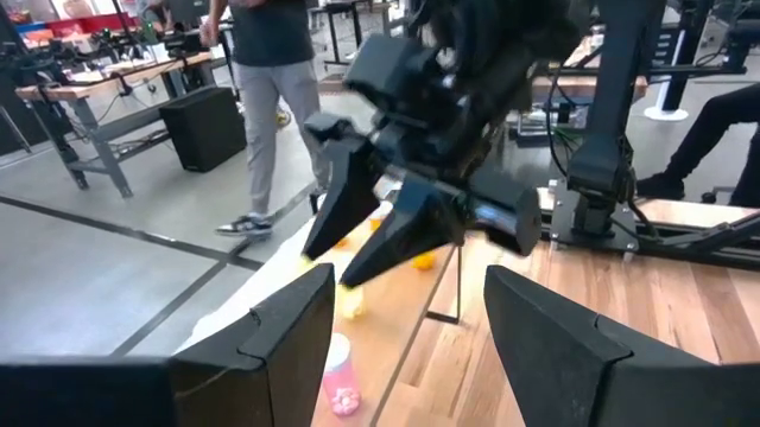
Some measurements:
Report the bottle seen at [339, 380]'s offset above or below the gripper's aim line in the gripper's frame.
Move 0.138 metres down.
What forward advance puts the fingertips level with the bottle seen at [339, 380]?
0.110 metres ahead.
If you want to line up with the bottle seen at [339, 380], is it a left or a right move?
Confirmed: left.
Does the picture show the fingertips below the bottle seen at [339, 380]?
No.
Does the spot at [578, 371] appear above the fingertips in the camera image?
No.
